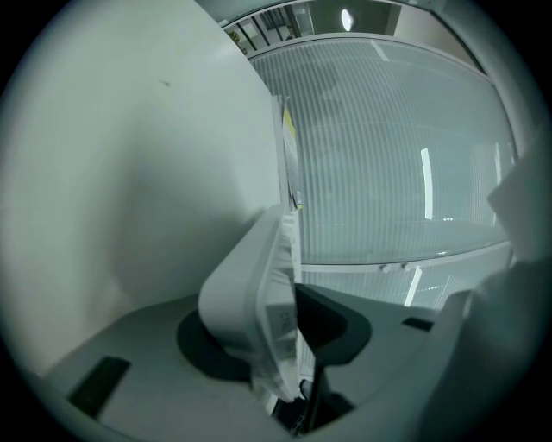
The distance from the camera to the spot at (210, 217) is 88 mm.
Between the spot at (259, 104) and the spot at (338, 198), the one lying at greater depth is the spot at (338, 198).
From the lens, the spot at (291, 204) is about 257 mm away.
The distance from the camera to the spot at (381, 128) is 320 mm.
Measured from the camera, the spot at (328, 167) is 413 mm away.
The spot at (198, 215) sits 79 mm from the camera.
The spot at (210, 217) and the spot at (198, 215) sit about 10 mm from each other.
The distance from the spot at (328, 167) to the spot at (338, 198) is 111 mm.
